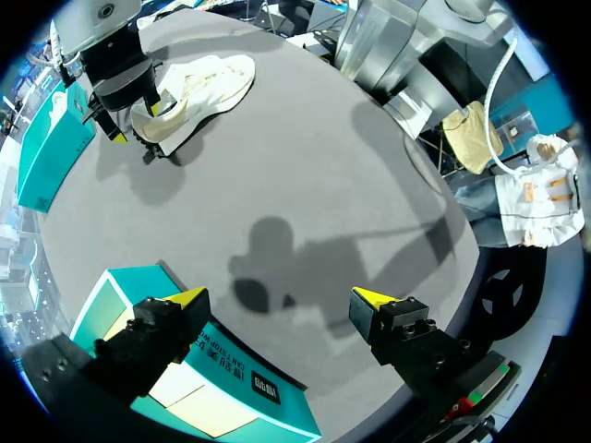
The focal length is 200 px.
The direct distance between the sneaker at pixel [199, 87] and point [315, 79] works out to 28 cm.
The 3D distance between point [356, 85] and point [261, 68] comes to 25 cm.
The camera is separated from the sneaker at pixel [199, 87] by 25 cm.
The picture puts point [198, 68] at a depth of 22 cm.
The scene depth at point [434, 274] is 36 cm.
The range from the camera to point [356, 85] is 41 cm.
